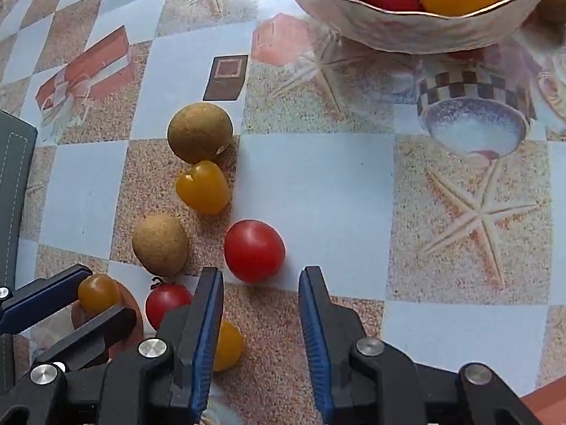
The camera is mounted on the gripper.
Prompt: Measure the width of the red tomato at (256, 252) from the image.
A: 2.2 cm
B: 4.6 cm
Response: A: 2.2 cm

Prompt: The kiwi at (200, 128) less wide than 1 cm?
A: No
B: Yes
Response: A: No

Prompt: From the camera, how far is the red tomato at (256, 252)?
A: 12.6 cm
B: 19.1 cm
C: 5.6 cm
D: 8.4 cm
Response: A: 12.6 cm

